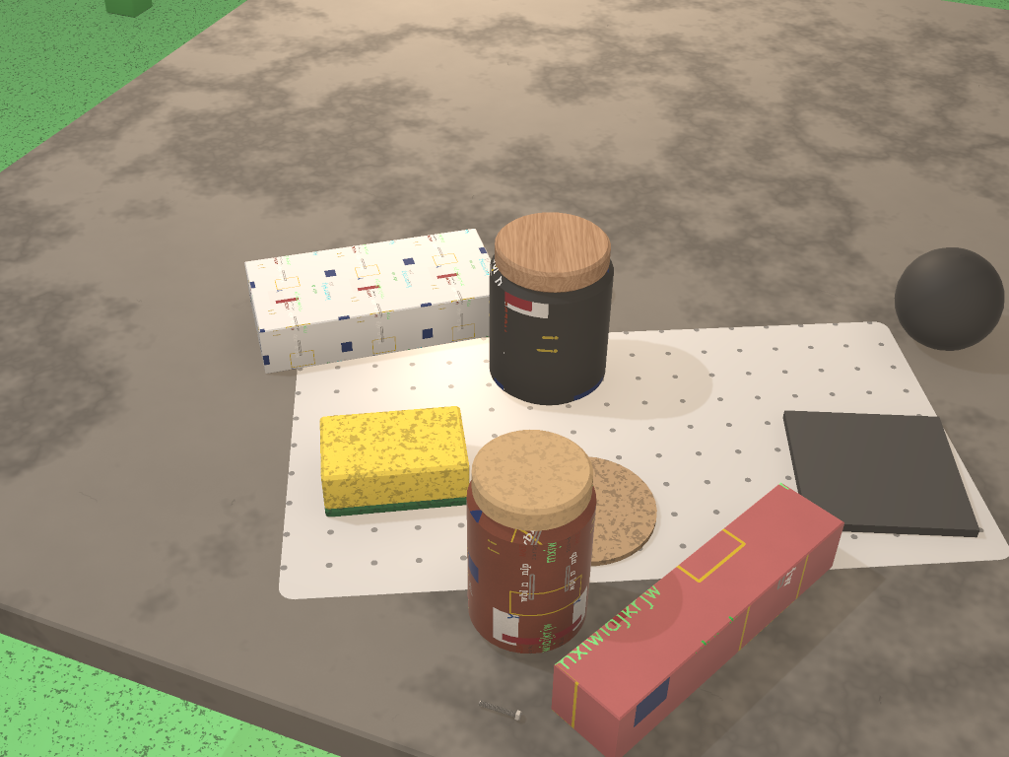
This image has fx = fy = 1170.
* **true distance the ball at column 949, row 299 to the tile at column 880, row 472:** 14.2 centimetres.
* **the tile at column 880, row 472 distance to camera:** 72.8 centimetres.
* **the ball at column 949, row 299 depth:** 78.6 centimetres.
* **camera-to-box at column 369, row 299 distance:** 81.1 centimetres.
* **spatial distance the spot at column 479, row 326 to the box at column 369, row 299:** 8.0 centimetres.
* **the spot at column 637, row 539 depth estimate:** 68.5 centimetres.
* **far object the spot at column 301, row 748 vs the spot at column 406, row 326:** The spot at column 301, row 748.
* **which nearer the spot at column 312, row 65 vs the spot at column 479, row 326:** The spot at column 479, row 326.
